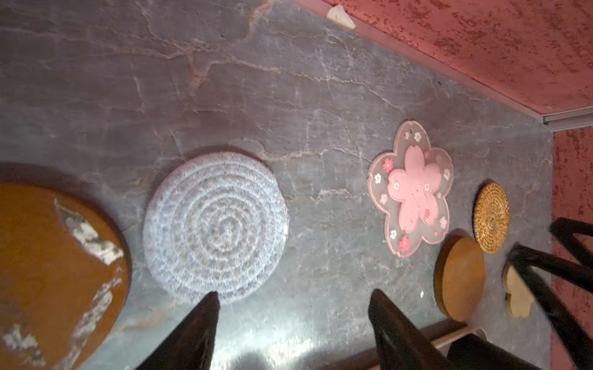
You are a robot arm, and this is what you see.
deeper object, point (412, 24) vs point (463, 295) = point (463, 295)
the grey woven round at pixel (216, 227) distance from lens (centimetres) = 15.7
the brown disc at pixel (48, 273) / point (360, 75) distance (centimetres) = 28.2
lens-to-lobed cork at pixel (516, 294) distance (centimetres) = 37.1
viewer distance to the brown disc at pixel (48, 273) (centimetres) = 11.3
camera range gap point (468, 109) over point (248, 154) (centimetres) = 14.7
distance the grey woven round at pixel (216, 227) to the lobed cork at pixel (516, 294) (centimetres) = 52.8
